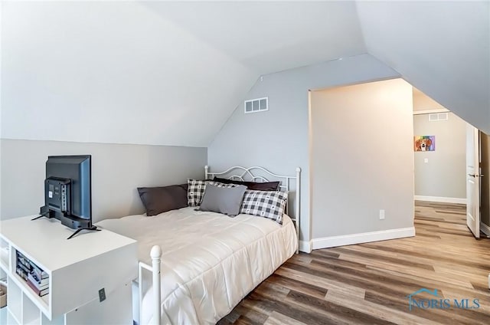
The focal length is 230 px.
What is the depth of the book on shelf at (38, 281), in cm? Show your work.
Edges: (27, 278), (48, 278)
Real size ≈ 10.5 cm
Size in the image = 48 - 27 = 21 px
Distance from the camera = focal length * real size / size in the image = 230 * 10.5 / 21 = 115.0 cm
